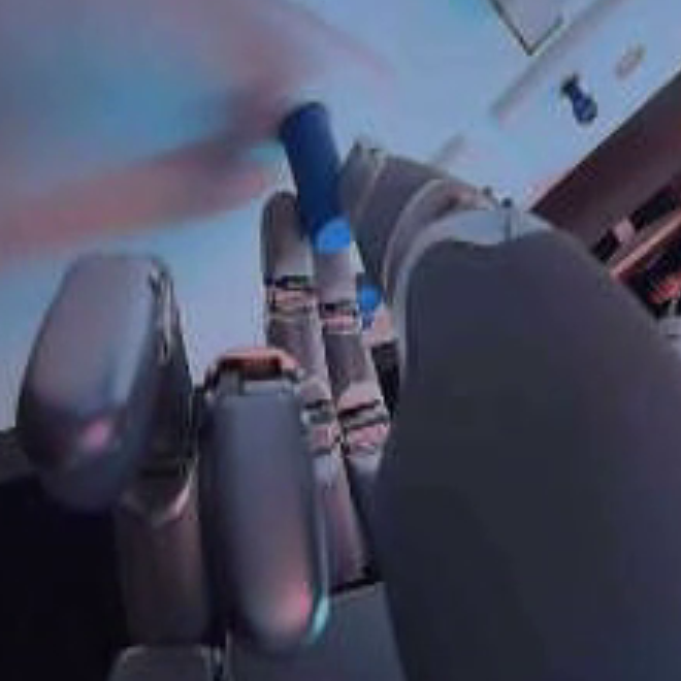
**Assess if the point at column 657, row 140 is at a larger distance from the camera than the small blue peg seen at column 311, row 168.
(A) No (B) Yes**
B

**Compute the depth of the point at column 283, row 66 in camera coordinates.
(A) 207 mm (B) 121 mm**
B

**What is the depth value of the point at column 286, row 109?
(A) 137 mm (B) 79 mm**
A

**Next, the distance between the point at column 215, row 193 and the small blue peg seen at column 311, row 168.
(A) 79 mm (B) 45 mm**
B

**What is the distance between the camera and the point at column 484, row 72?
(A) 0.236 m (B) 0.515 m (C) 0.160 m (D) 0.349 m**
C

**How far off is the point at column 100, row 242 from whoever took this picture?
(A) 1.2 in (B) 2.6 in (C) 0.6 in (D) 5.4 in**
D

